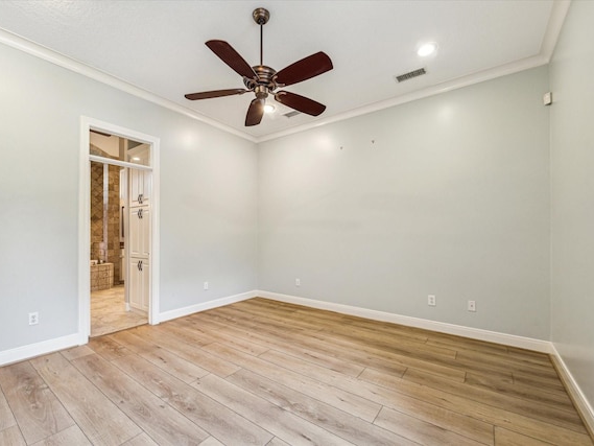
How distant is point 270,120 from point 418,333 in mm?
3707

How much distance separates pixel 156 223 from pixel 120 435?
252 centimetres

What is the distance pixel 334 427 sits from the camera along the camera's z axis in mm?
1710

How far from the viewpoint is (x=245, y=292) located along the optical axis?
4957mm

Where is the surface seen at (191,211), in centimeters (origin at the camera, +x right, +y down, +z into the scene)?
(-161, -18, 406)

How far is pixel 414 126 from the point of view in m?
3.62

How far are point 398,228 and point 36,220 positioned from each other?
13.5 feet

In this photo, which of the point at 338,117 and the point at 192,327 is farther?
the point at 338,117

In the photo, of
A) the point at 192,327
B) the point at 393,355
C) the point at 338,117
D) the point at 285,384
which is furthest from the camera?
the point at 338,117

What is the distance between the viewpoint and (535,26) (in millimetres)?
2499

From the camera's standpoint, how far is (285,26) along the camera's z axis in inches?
94.4

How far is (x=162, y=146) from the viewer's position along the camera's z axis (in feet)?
12.0

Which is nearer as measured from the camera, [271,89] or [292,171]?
[271,89]

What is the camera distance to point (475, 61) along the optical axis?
297 cm

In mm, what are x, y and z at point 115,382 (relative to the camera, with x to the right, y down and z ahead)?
(-1480, 1299, 2145)

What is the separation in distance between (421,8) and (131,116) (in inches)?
130

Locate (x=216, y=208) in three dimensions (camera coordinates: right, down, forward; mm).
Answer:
(-1343, -244, 4455)

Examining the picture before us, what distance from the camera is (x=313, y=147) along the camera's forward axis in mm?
4547

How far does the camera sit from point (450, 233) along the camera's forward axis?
3.36m

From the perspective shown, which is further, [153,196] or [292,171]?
[292,171]

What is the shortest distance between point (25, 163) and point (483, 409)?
4384mm

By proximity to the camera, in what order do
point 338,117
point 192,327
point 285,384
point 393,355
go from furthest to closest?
point 338,117 > point 192,327 > point 393,355 > point 285,384

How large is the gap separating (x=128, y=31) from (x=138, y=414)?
3.15m
